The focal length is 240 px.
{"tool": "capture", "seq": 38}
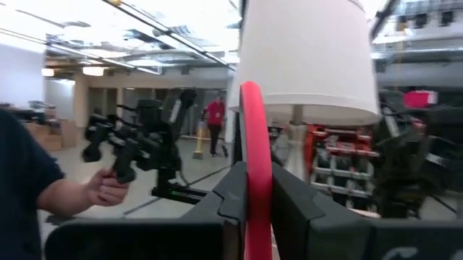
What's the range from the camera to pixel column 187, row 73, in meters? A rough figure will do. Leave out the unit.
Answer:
5.2
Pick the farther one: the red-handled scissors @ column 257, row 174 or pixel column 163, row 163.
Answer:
pixel column 163, row 163
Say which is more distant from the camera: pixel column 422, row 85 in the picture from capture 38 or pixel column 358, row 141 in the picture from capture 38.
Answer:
pixel column 422, row 85 in the picture from capture 38
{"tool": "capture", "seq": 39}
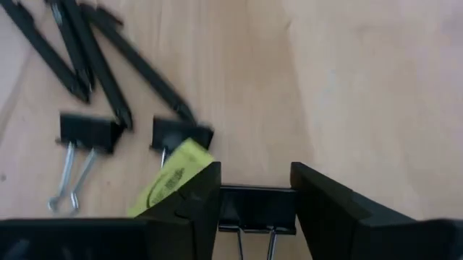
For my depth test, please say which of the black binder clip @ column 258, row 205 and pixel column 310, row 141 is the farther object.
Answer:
pixel column 310, row 141
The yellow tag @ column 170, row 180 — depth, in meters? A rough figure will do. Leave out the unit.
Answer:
0.1
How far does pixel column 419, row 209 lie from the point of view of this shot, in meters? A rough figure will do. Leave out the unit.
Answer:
0.1
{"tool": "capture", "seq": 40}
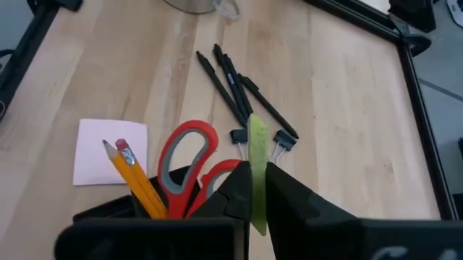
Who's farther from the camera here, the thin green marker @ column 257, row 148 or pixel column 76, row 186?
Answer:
pixel column 76, row 186
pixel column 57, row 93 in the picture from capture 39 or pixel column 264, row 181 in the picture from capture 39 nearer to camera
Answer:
pixel column 264, row 181 in the picture from capture 39
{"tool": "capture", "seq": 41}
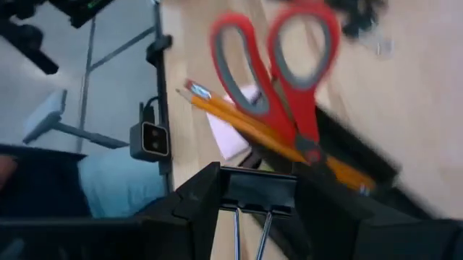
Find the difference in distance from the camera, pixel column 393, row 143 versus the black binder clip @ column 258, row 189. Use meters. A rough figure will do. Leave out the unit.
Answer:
0.1
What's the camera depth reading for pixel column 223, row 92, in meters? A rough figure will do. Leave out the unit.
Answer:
0.3
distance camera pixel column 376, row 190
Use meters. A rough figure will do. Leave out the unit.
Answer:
0.2
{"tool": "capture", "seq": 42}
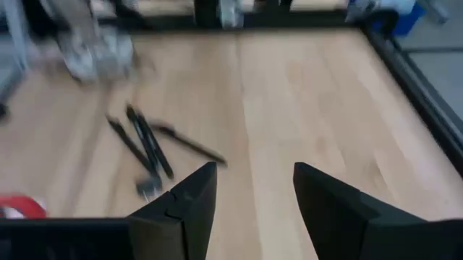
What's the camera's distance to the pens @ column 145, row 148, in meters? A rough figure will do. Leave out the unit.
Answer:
0.3
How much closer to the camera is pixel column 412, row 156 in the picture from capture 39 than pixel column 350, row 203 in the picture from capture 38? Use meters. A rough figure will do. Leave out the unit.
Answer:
1.8
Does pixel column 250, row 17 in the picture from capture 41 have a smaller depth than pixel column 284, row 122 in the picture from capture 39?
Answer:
nope
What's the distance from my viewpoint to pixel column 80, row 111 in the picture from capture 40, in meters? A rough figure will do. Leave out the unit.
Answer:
0.3
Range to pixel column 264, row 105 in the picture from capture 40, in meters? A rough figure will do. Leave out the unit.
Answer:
0.4
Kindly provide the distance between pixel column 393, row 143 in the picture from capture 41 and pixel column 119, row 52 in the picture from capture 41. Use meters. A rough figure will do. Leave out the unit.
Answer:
2.3
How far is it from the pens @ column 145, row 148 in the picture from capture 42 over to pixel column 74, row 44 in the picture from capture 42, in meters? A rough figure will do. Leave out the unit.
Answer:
0.3
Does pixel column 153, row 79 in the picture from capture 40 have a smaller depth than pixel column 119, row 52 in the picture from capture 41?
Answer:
yep
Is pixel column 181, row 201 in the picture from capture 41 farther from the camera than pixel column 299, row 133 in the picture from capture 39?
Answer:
nope
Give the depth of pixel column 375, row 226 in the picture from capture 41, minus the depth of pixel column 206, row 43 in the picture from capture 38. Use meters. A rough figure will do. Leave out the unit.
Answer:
-4.4
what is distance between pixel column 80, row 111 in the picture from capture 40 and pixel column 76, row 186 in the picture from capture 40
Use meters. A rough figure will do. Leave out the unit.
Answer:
0.1
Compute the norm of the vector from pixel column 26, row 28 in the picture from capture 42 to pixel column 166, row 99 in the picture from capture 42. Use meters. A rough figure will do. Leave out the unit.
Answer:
0.3
